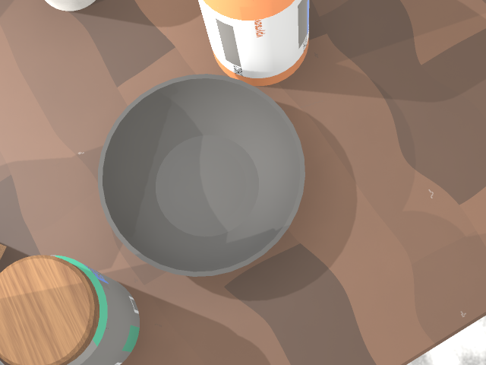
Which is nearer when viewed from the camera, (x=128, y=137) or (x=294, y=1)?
(x=294, y=1)

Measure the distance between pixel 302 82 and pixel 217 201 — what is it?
10.1 cm

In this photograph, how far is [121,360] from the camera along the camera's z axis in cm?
51.0

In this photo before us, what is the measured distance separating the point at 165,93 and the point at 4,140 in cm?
12.3

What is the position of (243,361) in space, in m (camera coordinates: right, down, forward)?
(0.000, 0.113, 0.516)

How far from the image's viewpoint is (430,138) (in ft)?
1.774

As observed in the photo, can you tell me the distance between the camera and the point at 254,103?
525 millimetres

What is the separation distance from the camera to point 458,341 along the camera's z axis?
1264 millimetres

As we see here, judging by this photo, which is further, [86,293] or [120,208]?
[120,208]

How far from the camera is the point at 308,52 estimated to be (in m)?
0.561

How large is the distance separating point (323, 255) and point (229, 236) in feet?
0.202

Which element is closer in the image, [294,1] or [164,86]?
[294,1]

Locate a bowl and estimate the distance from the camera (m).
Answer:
(201, 175), 0.543 m

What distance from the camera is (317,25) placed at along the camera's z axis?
1.856ft

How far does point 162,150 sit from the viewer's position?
54.6 centimetres

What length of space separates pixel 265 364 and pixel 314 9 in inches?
9.60

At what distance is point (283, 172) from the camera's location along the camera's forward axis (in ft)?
1.717

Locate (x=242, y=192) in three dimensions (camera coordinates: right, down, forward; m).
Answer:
(0.000, 0.007, 0.538)
